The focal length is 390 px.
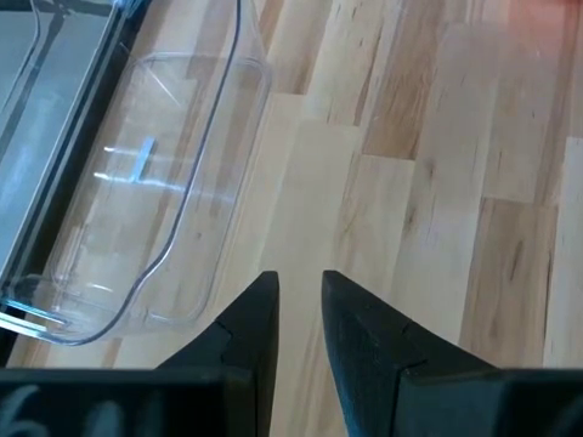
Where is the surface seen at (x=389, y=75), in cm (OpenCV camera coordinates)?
(7.4, -10.9, 30.5)

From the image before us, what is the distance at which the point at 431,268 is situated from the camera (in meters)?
0.257

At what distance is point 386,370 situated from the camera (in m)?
0.063

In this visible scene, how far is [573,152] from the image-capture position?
261 millimetres

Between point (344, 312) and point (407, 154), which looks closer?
point (344, 312)

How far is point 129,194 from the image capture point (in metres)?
0.322

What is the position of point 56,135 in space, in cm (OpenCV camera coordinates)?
(-21.4, -7.6, 34.3)

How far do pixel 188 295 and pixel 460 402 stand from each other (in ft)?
0.857

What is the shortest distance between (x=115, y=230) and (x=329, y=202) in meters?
0.175

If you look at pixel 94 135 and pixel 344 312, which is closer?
pixel 344 312

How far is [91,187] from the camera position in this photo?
332 millimetres

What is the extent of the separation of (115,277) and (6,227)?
121mm

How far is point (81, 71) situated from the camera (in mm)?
350

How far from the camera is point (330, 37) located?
0.328 metres

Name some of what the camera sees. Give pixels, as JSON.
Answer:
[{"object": "clear basket", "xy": [137, 182]}]

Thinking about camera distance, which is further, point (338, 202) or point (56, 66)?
point (56, 66)

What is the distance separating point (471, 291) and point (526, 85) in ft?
0.492

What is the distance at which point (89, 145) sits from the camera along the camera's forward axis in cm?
34.4
